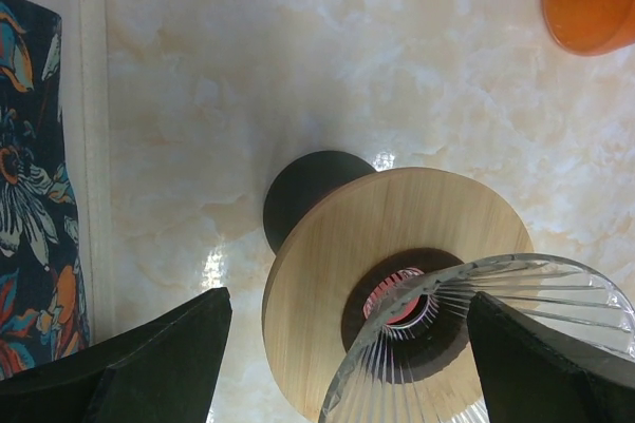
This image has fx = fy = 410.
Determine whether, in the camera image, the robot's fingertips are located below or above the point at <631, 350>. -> Above.
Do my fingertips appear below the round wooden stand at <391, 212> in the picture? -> Yes.
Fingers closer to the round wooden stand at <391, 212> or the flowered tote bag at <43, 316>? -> The round wooden stand.
